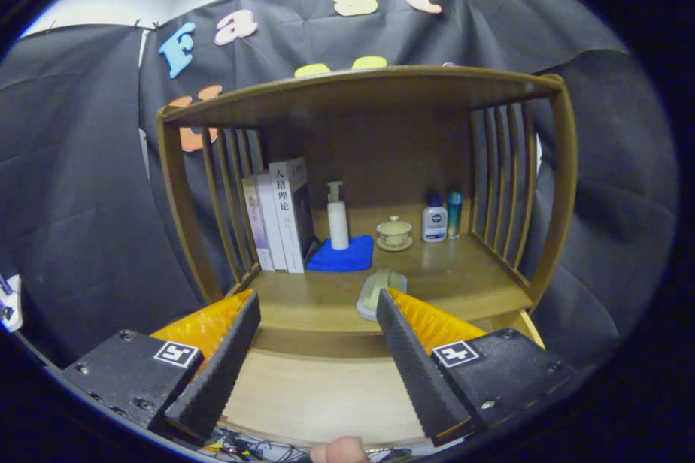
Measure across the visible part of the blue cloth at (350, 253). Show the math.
True size ≈ 12.8 cm
Edges: (314, 253), (371, 253)
Size in the image = 371 − 314 = 57 px
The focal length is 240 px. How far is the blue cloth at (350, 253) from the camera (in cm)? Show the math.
Distance = focal length × true size ÷ size in the image = 240 × 12.8 ÷ 57 = 53.9 cm
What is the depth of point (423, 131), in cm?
53.1
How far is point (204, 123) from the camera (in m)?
0.353
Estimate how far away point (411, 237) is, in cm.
60.7
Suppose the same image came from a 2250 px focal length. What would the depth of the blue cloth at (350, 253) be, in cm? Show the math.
Distance = focal length × true size ÷ size in the image = 2250 × 12.8 ÷ 57 = 505.3 cm
